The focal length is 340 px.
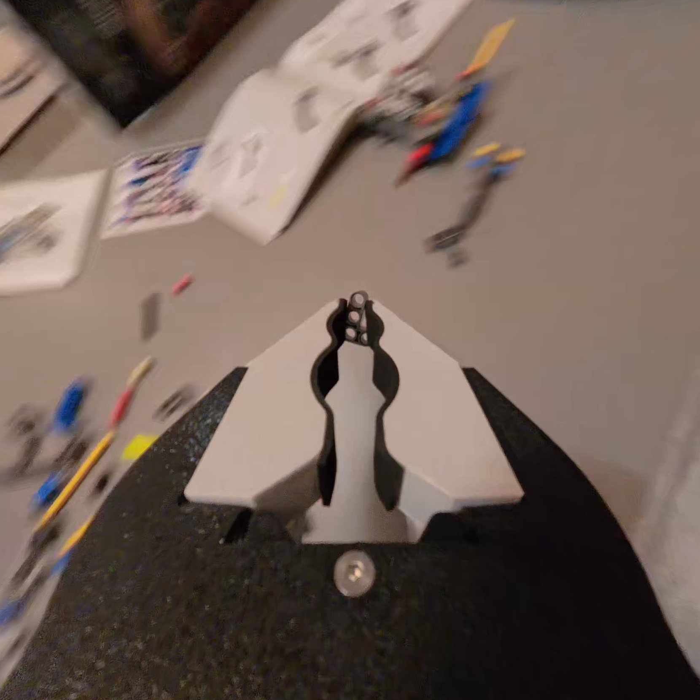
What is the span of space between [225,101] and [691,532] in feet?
1.49

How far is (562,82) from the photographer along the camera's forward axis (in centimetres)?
23.3

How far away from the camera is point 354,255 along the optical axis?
0.23 meters

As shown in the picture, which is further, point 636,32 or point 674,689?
point 636,32

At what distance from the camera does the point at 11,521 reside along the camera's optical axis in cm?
21.9

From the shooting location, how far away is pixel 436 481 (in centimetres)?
6.7

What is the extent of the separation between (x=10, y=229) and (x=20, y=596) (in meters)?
0.28

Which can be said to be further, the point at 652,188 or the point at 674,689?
the point at 652,188

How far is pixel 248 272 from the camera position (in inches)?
9.42

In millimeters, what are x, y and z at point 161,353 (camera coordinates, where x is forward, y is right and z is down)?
(234, -128, 2)

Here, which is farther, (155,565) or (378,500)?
(378,500)

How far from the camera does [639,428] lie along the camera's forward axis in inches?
6.61

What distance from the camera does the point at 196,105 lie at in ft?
0.98

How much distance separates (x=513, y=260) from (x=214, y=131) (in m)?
0.25

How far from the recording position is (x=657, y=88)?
216 mm

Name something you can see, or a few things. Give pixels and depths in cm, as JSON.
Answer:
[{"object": "dark bent beam", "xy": [477, 204], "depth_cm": 21.9}, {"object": "dark set box", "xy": [150, 9], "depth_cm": 26.7}, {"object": "partly built model", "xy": [443, 119], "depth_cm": 22.8}, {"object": "open instruction booklet", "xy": [303, 127], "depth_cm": 24.0}]

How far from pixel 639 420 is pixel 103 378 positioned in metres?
0.32

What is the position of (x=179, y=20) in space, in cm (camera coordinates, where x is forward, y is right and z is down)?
(28.6, -14.6, -28.4)
